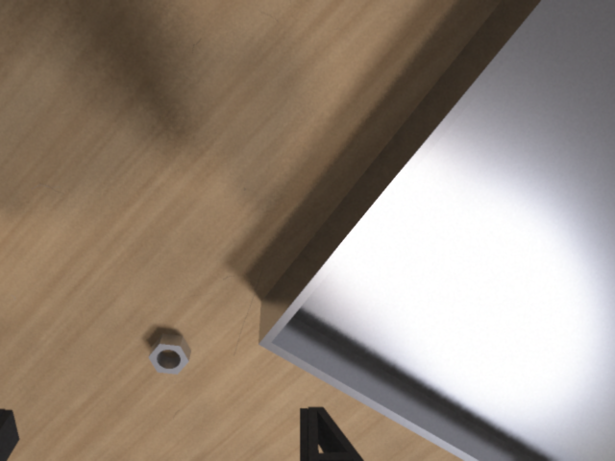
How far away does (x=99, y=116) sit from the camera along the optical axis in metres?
0.190

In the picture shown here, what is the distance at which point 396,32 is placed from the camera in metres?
0.182

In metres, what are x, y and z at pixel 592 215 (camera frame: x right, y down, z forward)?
(0.099, -0.005, 0.207)

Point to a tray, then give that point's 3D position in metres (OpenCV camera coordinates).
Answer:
(535,245), at (0.081, 0.005, 0.211)

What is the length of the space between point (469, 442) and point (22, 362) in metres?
0.172

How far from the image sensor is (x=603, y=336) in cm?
22.9

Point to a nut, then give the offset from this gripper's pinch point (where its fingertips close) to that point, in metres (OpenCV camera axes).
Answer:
(170, 362), offset (-0.014, 0.001, 0.075)

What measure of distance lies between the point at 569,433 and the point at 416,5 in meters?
0.184

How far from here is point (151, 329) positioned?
8.79 inches

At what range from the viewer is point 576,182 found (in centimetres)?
20.2

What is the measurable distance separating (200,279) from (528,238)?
117 millimetres

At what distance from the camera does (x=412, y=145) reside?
176 mm

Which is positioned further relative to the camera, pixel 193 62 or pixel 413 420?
pixel 413 420

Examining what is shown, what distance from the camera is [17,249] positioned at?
208mm

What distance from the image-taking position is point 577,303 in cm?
22.2

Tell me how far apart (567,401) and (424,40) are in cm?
15.7

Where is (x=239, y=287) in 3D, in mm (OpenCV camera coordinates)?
(-25, 21, 217)
